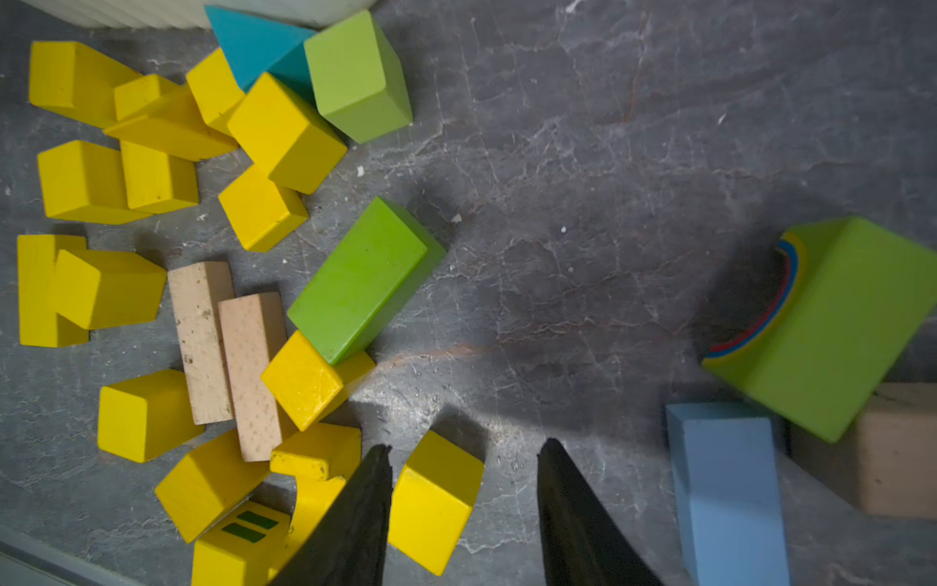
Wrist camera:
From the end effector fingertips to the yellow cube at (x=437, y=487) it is 39 mm.
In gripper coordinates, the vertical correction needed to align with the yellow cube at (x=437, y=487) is 33 mm down.
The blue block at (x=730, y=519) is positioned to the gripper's right.
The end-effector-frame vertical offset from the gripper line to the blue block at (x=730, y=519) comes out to 35 mm down.
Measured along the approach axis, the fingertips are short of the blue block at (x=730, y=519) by 8 mm.
